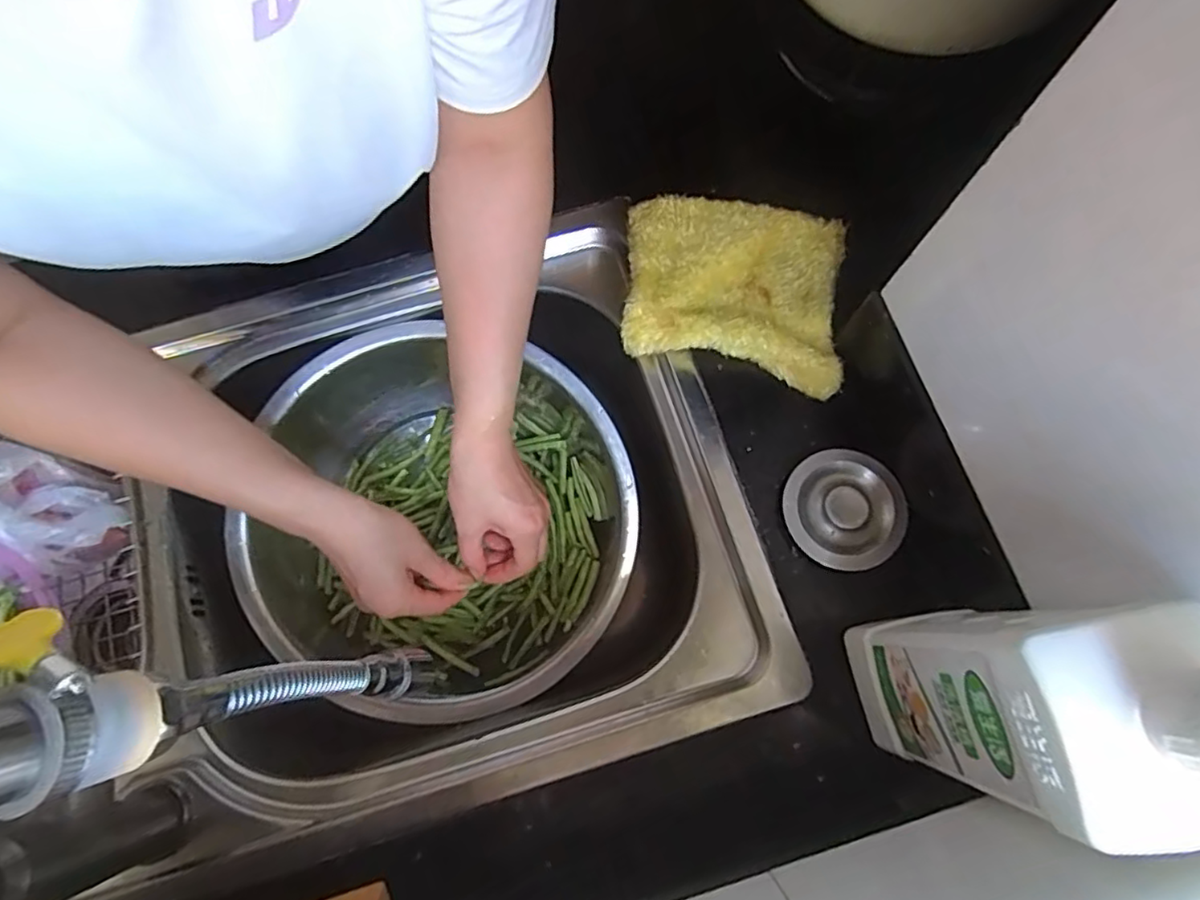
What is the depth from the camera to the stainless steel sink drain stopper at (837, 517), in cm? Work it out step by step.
Edge pixels: (782, 510), (908, 510)
True size parallel to the image plane ≈ 8.9 cm
Apparent size = 908 - 782 = 126 px
Focal length ≈ 610 px
Depth = focal length · true size / apparent size = 610 · 8.9 / 126 = 43.1 cm
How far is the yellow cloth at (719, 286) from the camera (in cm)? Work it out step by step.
Edge pixels: (627, 296), (834, 296)
True size parallel to the image plane ≈ 16.0 cm
Apparent size = 834 - 627 = 207 px
Depth = focal length · true size / apparent size = 610 · 16.0 / 207 = 47.1 cm
